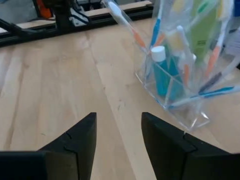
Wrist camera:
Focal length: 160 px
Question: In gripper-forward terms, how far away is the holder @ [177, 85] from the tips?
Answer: 15 centimeters.

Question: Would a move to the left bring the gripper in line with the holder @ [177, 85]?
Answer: Nope.

